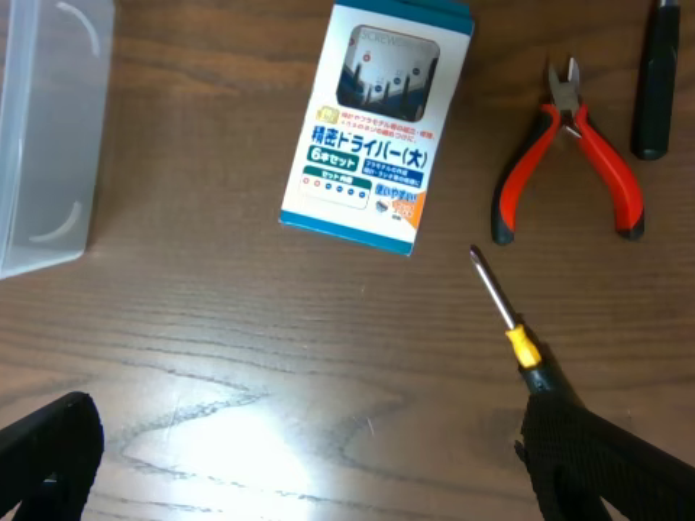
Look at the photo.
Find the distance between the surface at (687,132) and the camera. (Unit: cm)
28.5
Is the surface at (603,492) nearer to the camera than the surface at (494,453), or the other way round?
surface at (603,492)
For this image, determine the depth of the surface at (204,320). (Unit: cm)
28.1
